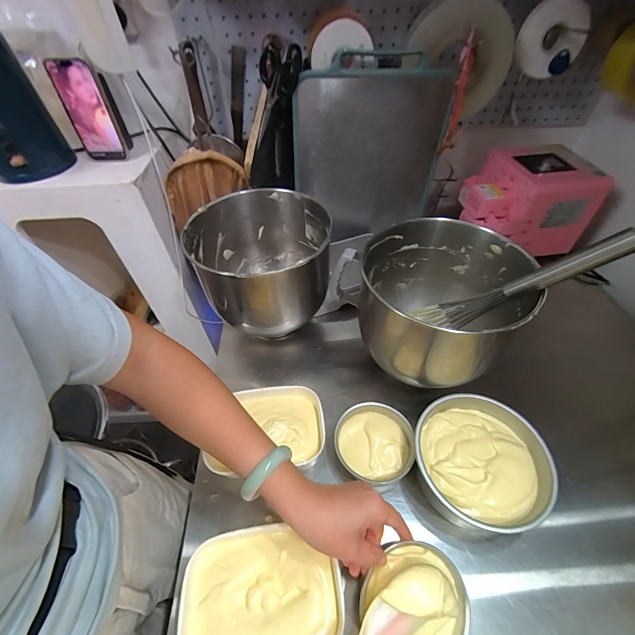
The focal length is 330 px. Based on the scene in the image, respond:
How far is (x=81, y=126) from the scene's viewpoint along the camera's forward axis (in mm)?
615

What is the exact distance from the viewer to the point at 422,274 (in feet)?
1.91

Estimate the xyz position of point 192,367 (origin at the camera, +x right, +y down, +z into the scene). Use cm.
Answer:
(-12.5, 5.1, 32.8)

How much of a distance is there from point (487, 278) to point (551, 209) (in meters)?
0.27

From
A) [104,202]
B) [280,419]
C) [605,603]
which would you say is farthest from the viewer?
[605,603]

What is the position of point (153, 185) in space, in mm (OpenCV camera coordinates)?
(-330, -266, 658)

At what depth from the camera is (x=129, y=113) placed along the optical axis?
0.76 m

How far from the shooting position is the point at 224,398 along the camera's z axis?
331 mm

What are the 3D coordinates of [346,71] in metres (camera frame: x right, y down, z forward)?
(0.048, -0.405, 0.539)

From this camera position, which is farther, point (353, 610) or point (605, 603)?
point (605, 603)

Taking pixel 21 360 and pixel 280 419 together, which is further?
pixel 280 419

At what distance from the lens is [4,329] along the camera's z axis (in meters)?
0.20

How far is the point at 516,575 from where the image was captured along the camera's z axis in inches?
48.40

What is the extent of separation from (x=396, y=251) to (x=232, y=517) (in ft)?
1.50

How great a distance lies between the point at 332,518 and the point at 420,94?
2.054 feet

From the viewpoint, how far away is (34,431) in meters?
0.22

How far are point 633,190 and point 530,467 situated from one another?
0.67m

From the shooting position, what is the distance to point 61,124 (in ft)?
2.19

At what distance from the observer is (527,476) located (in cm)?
40.1

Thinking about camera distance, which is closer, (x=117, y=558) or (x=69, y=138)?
(x=117, y=558)

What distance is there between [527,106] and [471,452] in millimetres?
752

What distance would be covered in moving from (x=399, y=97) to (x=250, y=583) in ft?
2.35

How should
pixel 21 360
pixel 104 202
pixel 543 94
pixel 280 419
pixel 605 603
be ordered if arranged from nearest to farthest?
pixel 21 360, pixel 280 419, pixel 104 202, pixel 543 94, pixel 605 603
